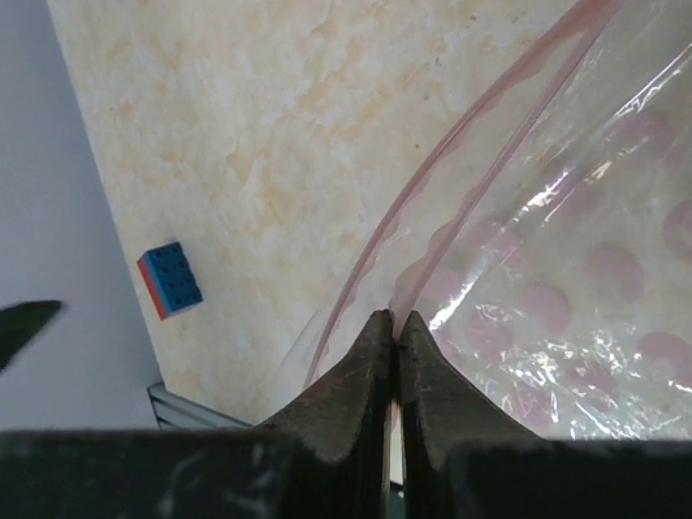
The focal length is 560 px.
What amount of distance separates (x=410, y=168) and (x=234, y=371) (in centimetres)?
33.1

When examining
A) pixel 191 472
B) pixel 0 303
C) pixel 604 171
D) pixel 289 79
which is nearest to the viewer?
pixel 191 472

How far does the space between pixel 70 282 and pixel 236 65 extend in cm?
44.2

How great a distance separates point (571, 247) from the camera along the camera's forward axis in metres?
0.241

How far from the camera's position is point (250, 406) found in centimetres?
55.6

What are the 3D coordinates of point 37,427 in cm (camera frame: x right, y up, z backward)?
(-35.8, -19.5, -70.5)

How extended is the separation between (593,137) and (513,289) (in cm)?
8.5

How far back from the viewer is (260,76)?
384mm

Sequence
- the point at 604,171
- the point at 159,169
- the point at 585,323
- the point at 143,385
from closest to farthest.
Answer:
1. the point at 604,171
2. the point at 585,323
3. the point at 159,169
4. the point at 143,385

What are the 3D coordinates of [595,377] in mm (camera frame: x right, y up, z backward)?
(114, -54, -247)

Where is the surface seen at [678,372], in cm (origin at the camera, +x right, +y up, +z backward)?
(13.6, -4.7, -21.6)

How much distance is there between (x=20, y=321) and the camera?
0.176m

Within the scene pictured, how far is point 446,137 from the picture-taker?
0.277m

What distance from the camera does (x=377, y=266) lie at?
350mm

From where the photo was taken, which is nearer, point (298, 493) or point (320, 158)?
point (298, 493)

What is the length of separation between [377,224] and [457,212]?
6.3 centimetres

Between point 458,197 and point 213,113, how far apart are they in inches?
9.50

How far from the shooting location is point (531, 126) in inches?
9.49

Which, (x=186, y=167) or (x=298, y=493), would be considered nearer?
(x=298, y=493)

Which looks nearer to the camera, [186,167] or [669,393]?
[669,393]

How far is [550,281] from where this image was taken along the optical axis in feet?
0.830

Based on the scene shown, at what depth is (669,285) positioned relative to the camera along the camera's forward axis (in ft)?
0.691

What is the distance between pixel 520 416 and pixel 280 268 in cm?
21.9
